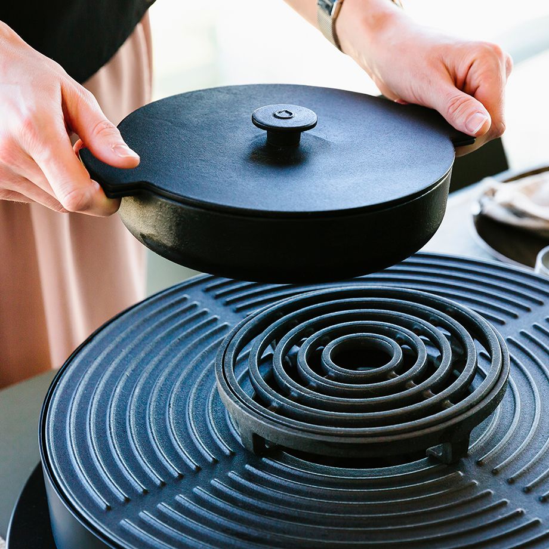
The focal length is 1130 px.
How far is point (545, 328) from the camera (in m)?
1.00
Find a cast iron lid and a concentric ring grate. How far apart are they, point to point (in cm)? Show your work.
Cast iron lid: at (280, 156), depth ~ 85.1 cm
Concentric ring grate: at (362, 395), depth ~ 86.9 cm
Gap across the image ~ 19.3 cm
Depth gap = 86.9 - 85.1 = 1.8 cm
Distance = sqrt(gap across the image**2 + depth gap**2) = sqrt(19.3**2 + 1.8**2) = 19.4 cm
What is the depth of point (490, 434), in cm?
87.9
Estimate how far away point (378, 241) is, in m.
0.79
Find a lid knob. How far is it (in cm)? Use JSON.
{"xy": [284, 123], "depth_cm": 84.7}
